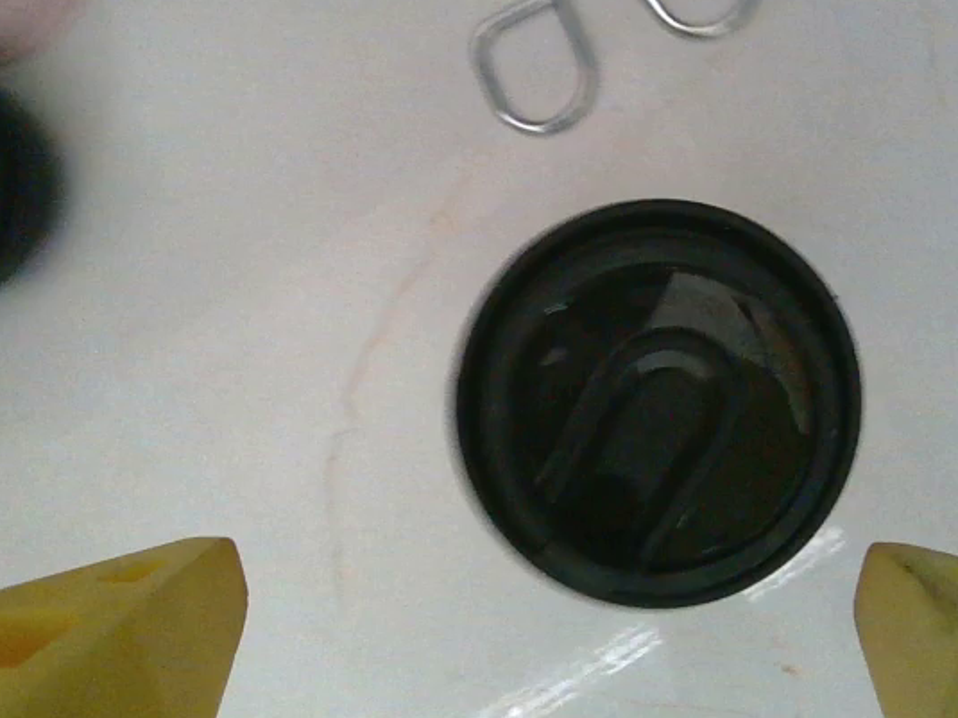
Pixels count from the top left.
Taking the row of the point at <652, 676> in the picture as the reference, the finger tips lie above it.
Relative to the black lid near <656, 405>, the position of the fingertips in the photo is lower.
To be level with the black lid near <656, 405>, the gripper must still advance 4.8 cm.
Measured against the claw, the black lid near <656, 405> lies right.
